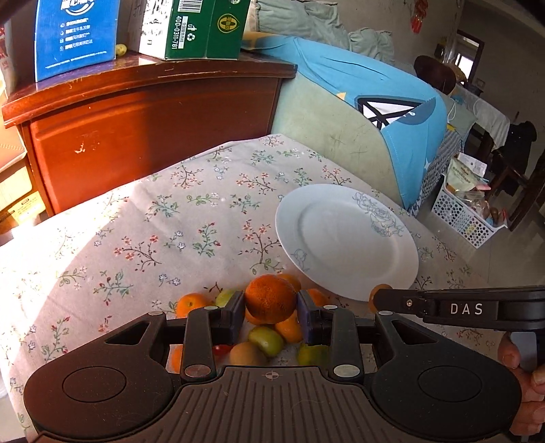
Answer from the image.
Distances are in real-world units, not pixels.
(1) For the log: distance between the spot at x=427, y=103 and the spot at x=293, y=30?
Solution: 49.1 centimetres
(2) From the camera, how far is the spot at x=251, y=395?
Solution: 5.2 centimetres
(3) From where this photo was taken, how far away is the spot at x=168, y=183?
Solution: 34.3 centimetres
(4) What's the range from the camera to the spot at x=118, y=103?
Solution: 24.8 centimetres
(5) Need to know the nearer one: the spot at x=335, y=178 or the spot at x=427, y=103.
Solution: The spot at x=427, y=103
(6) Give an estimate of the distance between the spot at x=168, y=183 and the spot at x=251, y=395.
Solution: 34.5 centimetres
